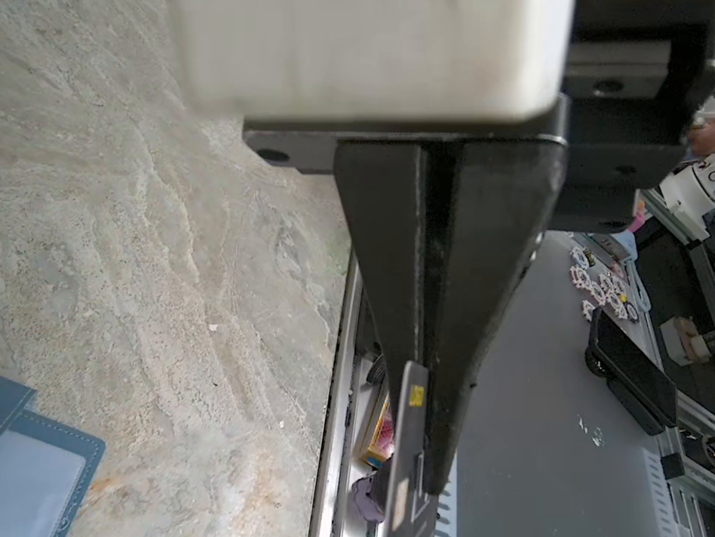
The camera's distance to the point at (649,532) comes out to 55.6 centimetres.
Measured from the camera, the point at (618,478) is 57.1 centimetres away.
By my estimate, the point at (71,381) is 30.1 centimetres from the camera.
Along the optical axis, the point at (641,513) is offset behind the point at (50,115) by 17.4 centimetres.
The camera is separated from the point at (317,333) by 42.8 centimetres.
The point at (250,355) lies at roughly 37.9 centimetres from the camera.
